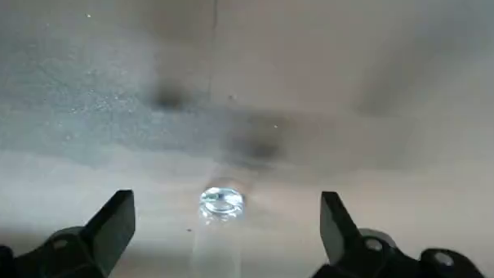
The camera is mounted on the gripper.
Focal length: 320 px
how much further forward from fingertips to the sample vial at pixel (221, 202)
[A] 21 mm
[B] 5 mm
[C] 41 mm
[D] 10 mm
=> [C] 41 mm
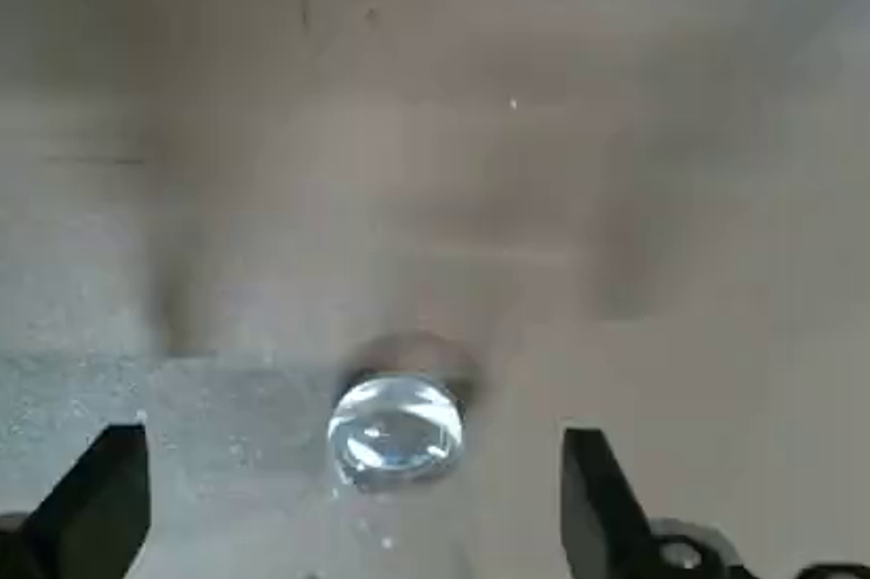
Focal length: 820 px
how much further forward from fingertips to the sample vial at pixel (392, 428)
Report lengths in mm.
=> 12 mm.
